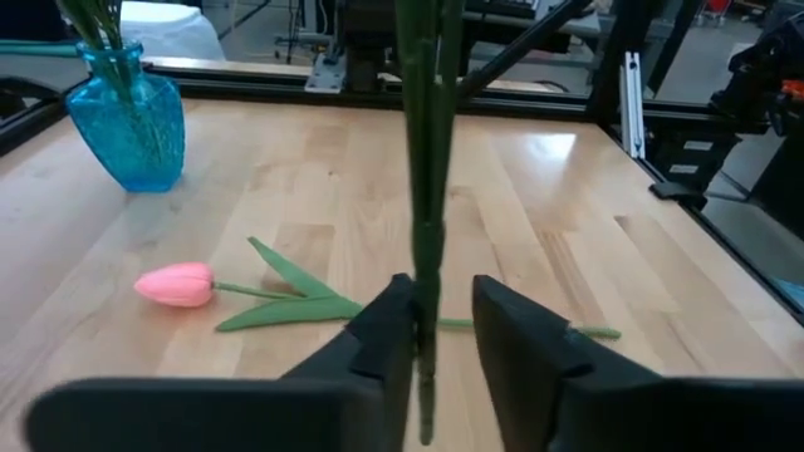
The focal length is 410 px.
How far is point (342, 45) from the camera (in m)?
0.558
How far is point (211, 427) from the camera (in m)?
0.035
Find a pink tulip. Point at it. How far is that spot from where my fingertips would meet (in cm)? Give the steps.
Where the fingertips would meet: pixel (443, 301), depth: about 11.0 cm
Pink tulip: pixel (177, 285), depth: about 26.7 cm
Forward = object depth - fingertip depth = 26.7 - 11.0 = 15.7 cm
Right of the fingertips: about -16.0 cm
Down from the fingertips: about 1.7 cm
Distance = sqrt(forward^2 + right^2 + down^2) = sqrt(15.7^2 + (-16.0)^2 + 1.7^2) = 22.5 cm
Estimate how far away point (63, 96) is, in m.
0.495
